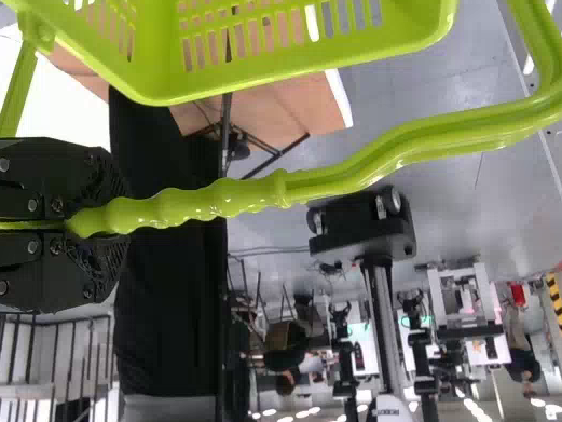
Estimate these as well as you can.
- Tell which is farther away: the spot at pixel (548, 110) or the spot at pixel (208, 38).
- Probably the spot at pixel (208, 38).
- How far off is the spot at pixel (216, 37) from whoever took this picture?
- About 39.5 centimeters.
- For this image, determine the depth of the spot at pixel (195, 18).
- Depth: 39.8 centimeters.
